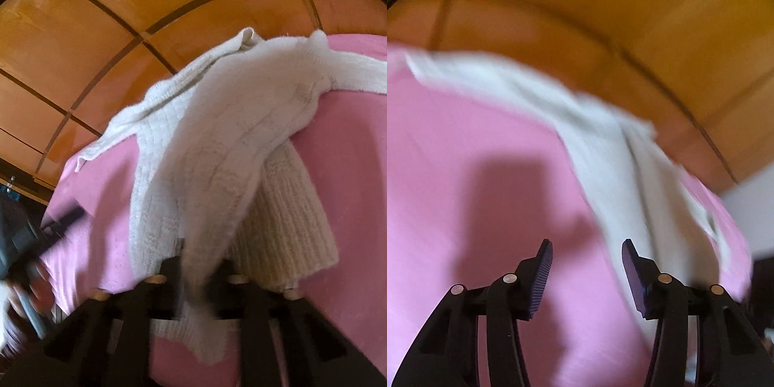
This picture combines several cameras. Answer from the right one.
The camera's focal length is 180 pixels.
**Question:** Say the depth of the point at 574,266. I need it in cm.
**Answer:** I'd say 19.7 cm.

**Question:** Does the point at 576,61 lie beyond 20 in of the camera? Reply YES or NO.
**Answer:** NO

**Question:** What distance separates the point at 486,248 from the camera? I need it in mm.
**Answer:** I'd estimate 159 mm.

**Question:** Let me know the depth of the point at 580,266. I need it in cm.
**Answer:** Depth: 20.1 cm.

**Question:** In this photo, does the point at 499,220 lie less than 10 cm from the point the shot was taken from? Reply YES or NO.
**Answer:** NO

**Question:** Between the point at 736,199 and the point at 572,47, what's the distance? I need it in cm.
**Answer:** approx 127.7 cm

